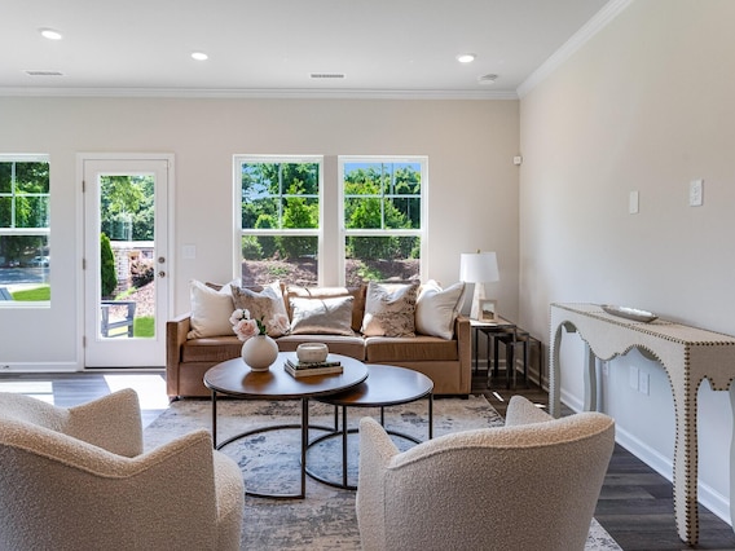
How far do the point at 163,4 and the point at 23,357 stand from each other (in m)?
3.52

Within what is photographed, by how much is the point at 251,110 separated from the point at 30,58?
5.69 feet

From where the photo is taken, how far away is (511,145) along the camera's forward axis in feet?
14.9

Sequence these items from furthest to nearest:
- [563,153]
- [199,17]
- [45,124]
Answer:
[45,124], [563,153], [199,17]

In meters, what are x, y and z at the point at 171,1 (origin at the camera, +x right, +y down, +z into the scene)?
(-1.16, -1.62, 2.79)

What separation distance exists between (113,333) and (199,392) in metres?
1.48

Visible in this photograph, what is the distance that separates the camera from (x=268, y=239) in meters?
4.58

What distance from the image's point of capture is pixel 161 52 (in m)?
3.52

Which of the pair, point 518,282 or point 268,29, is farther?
point 518,282

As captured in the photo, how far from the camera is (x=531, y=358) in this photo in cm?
428

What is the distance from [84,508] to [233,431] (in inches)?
79.6

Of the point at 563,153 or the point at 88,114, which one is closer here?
the point at 563,153

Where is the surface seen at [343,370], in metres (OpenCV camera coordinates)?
(-0.13, 0.52, 2.57)

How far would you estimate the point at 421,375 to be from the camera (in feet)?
8.90

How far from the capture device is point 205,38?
3283 mm

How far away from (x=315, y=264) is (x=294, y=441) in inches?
81.6

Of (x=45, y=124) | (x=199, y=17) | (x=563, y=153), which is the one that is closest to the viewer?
(x=199, y=17)

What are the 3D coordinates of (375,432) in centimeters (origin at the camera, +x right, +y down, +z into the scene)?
(2, 46, 139)

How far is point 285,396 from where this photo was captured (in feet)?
7.03

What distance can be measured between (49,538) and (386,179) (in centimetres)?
399

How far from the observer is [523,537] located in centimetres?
104

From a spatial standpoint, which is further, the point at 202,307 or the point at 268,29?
the point at 202,307

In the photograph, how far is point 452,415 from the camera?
330cm
